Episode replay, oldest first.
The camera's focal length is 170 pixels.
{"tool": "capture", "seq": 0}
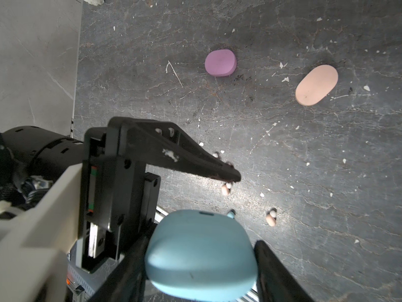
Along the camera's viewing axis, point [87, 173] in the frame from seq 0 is 11.1 centimetres out.
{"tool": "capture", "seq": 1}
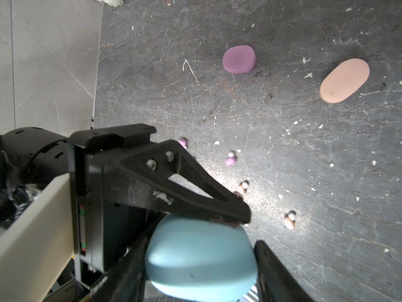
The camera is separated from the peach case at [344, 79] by 23.6 centimetres.
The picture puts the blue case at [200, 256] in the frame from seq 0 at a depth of 8.4 centimetres.
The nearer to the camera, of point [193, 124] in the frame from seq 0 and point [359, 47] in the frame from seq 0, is point [359, 47] in the frame from seq 0.
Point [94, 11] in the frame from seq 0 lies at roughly 47.2 centimetres from the camera.
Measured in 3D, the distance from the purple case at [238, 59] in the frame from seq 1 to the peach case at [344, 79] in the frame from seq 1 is 16.3 centimetres.
